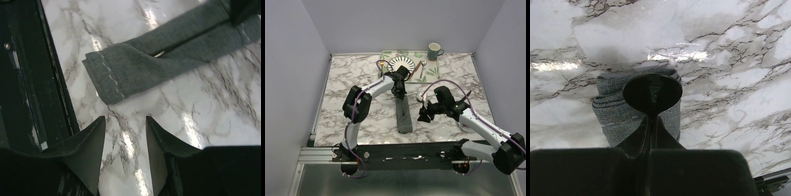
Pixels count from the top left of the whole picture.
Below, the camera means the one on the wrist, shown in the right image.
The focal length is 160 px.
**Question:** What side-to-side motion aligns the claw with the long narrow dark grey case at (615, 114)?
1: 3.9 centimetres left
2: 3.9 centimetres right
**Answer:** 1

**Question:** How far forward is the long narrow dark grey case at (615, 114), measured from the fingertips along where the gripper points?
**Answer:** 0.8 centimetres

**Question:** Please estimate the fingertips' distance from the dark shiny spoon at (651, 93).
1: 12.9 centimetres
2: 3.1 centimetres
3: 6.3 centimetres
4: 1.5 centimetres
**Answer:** 2

